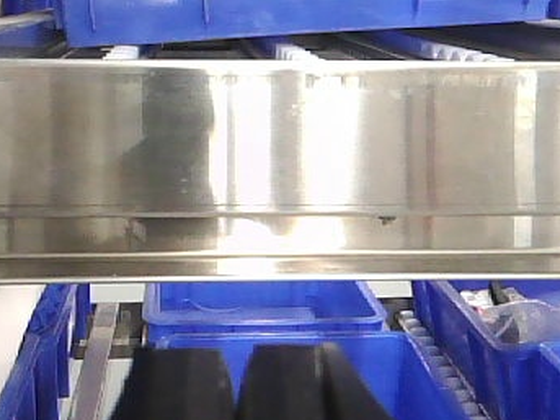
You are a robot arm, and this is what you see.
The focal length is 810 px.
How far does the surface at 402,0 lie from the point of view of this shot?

704 millimetres.

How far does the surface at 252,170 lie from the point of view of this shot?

349 millimetres.

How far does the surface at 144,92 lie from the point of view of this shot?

331 millimetres.

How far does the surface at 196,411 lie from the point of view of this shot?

97 millimetres.

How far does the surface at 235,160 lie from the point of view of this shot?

346 millimetres.

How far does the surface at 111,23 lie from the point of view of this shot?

682 millimetres.

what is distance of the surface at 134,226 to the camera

350 millimetres.

